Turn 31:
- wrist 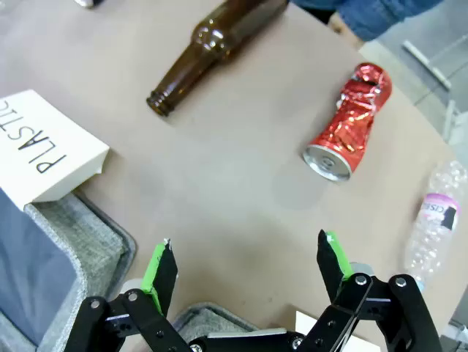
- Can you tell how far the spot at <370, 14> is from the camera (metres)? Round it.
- I'd estimate 0.33m.
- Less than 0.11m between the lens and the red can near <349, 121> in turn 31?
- No
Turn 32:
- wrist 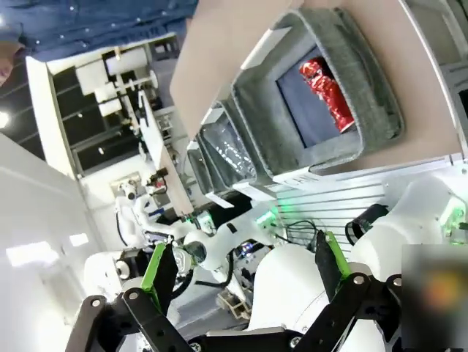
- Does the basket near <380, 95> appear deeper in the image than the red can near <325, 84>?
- No
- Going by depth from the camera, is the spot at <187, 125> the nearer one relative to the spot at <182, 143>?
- Yes
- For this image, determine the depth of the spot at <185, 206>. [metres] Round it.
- Its depth is about 2.40m.
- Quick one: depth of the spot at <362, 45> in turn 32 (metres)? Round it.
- It's about 0.31m away.
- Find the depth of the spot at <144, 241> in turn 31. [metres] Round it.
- Somewhere near 0.24m.
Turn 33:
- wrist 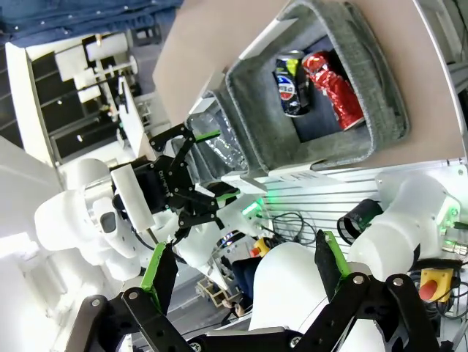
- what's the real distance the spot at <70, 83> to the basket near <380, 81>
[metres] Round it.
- It's about 5.64m.
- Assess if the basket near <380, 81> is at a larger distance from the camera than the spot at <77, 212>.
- No
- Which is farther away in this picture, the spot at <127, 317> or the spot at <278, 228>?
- I think the spot at <278, 228>.
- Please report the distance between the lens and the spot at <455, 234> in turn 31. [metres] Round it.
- The camera is 0.28m from the spot at <455, 234> in turn 31.
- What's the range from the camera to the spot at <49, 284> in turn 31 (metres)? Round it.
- Estimated at 0.22m.
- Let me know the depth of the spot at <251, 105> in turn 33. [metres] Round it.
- It's roughly 0.54m from the lens.
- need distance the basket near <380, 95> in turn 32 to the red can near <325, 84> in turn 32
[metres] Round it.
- Roughly 0.10m in a straight line.
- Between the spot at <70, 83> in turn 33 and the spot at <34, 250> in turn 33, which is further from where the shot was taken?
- Farther: the spot at <70, 83> in turn 33
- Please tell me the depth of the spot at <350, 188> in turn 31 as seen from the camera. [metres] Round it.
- I'd say 0.27m.
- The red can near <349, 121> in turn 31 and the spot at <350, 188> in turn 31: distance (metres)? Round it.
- About 0.08m apart.
